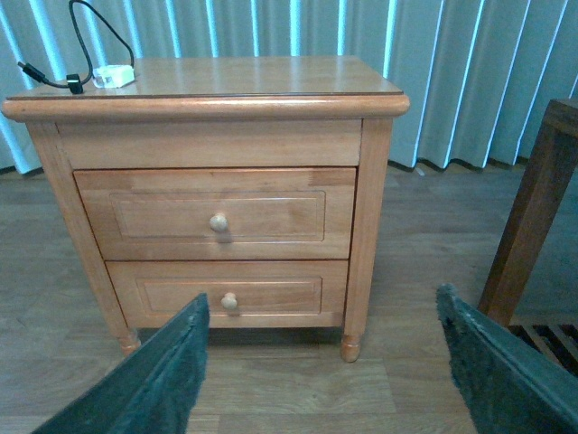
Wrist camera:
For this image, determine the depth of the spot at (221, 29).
It's about 1.243 metres away.
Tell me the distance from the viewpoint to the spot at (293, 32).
Depth: 1.247 metres.
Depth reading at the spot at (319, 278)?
Looks like 0.560 metres.
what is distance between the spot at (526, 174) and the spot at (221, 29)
Estimated: 1.098 metres.
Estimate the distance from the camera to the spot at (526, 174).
Looks like 0.543 metres.
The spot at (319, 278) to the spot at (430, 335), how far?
roughly 0.320 metres
